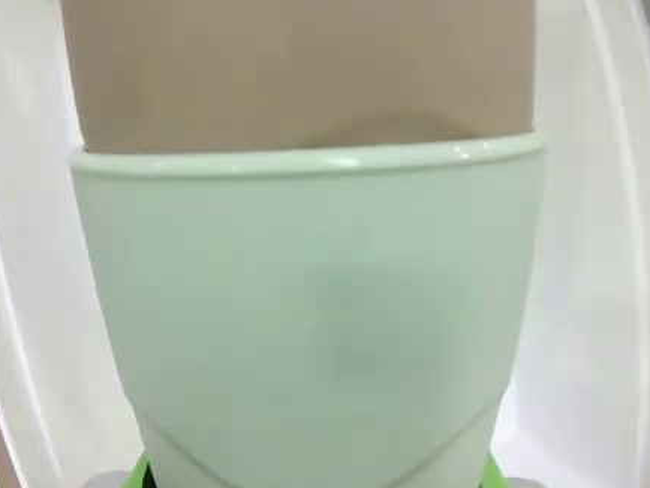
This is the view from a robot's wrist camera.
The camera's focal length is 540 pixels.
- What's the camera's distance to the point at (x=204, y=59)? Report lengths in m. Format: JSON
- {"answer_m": 0.052}
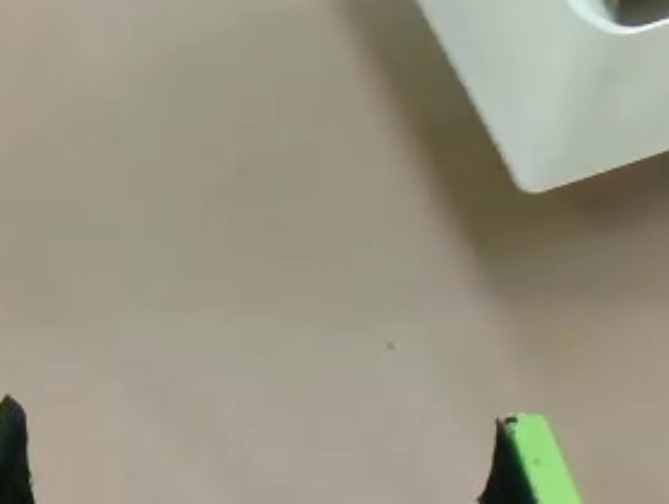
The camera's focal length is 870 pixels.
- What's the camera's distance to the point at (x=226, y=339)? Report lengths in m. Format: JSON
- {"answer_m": 0.504}
